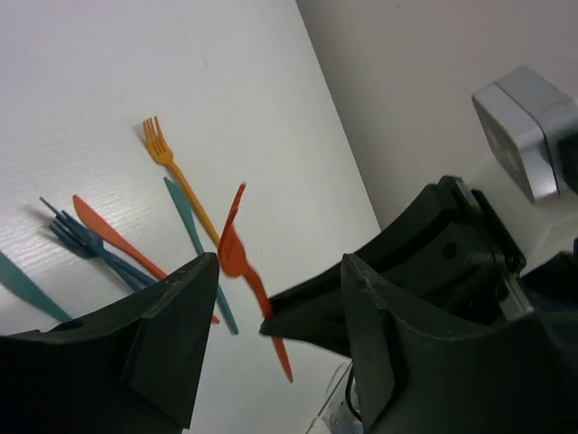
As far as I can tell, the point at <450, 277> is 15 cm from the camera.
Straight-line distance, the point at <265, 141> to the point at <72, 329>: 44 cm.
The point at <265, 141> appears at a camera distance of 49 cm.
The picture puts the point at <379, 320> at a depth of 8 cm.
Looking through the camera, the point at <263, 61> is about 52 cm away.
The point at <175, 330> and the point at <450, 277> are 11 cm apart.
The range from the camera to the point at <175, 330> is 10 cm.
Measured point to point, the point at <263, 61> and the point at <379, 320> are 52 cm apart.
